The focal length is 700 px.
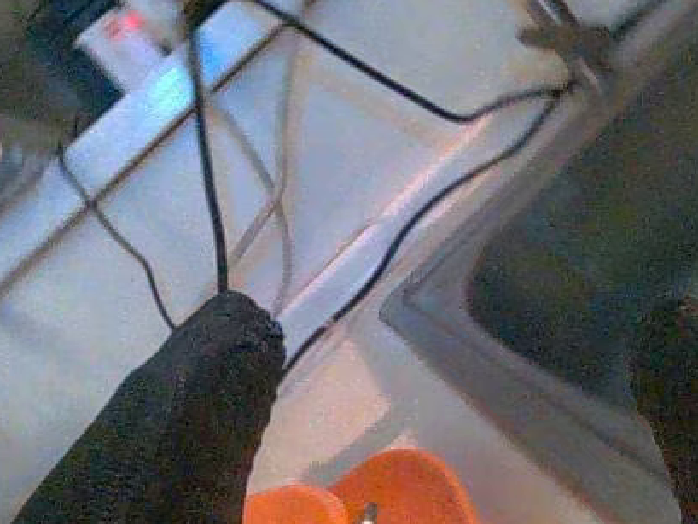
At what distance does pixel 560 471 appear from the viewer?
247 mm

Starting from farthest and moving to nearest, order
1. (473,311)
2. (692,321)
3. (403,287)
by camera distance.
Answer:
(403,287) → (473,311) → (692,321)

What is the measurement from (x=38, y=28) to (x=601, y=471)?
1.800 ft

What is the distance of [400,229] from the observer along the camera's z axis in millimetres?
585

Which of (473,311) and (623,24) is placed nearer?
(473,311)

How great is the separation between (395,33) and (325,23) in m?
0.058

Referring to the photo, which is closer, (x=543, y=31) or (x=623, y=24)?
(x=543, y=31)

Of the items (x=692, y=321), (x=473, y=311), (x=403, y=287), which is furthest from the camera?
(x=403, y=287)

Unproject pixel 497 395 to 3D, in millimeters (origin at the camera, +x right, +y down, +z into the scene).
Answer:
(71, 64, 322)

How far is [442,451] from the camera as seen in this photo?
1.063 ft

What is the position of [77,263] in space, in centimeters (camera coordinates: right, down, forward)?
(-20.7, 0.2, 53.8)

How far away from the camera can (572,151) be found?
518 mm

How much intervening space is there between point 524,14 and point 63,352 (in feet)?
1.516

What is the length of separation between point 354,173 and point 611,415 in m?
0.362

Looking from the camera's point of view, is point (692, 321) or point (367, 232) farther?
point (367, 232)

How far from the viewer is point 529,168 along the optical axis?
53.6 cm

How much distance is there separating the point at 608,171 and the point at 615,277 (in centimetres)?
8.2

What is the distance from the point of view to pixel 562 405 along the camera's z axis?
27.8cm

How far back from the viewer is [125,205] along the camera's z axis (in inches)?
21.18

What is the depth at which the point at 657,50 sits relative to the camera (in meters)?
0.536

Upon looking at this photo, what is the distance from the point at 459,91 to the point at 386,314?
0.691ft

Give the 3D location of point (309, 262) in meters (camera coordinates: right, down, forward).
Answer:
(-0.032, 0.001, 0.582)

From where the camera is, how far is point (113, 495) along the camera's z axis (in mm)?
64
